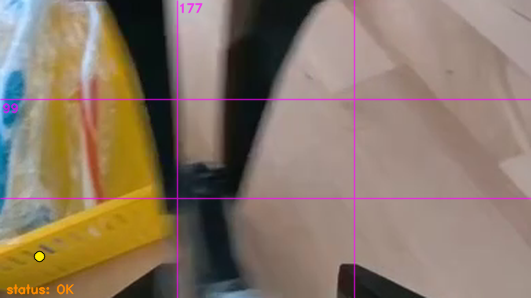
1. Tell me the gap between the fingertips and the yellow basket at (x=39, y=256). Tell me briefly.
I estimate 4.7 inches.
